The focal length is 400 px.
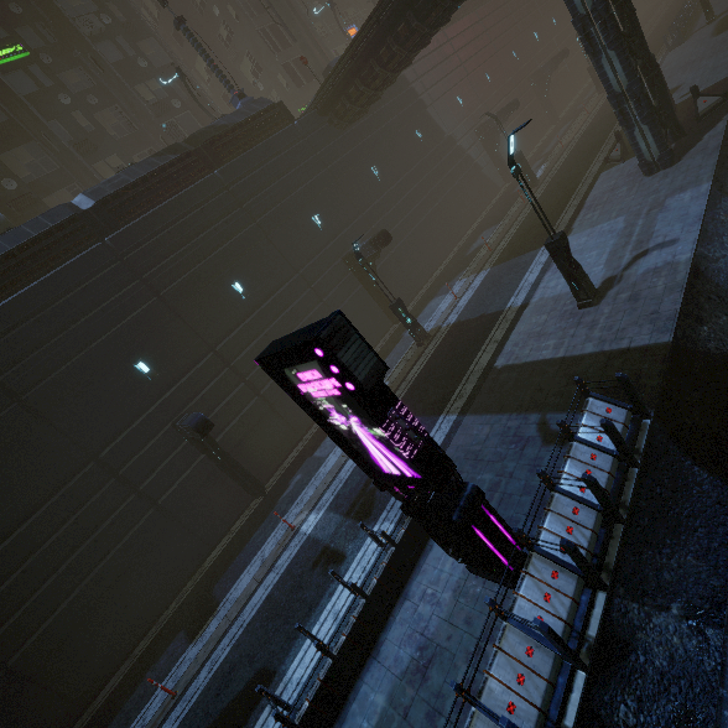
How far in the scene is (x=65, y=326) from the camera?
1468 centimetres

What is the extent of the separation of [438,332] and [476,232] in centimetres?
1229

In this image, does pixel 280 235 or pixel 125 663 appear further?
pixel 280 235

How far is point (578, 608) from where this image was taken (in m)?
6.27

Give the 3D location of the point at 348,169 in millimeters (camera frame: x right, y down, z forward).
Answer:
(-910, -11480, 23077)

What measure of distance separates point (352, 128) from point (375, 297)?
34.7ft

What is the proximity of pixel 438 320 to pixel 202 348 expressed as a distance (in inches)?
437

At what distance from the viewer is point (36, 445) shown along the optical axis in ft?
45.8

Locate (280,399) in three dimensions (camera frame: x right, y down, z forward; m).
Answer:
(-4.05, 1.68, 19.23)

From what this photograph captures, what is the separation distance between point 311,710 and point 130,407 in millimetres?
12539

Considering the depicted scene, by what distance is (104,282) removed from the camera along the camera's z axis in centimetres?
1550

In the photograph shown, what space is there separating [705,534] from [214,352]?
676 inches

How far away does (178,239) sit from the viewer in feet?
56.6

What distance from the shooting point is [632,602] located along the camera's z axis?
634 centimetres

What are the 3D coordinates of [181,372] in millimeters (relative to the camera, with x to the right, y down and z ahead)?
(-7764, 320, 16876)

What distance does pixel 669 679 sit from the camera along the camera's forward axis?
5759mm

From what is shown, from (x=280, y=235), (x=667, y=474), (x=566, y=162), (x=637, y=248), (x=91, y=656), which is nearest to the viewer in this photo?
(x=667, y=474)

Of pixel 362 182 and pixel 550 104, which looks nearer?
pixel 362 182

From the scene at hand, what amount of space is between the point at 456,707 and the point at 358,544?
15.9ft

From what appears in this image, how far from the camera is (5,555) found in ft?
42.9

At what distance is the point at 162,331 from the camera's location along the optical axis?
16.7 m

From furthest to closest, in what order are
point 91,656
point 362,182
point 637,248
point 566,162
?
point 566,162 → point 362,182 → point 91,656 → point 637,248

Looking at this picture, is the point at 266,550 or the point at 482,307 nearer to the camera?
the point at 266,550
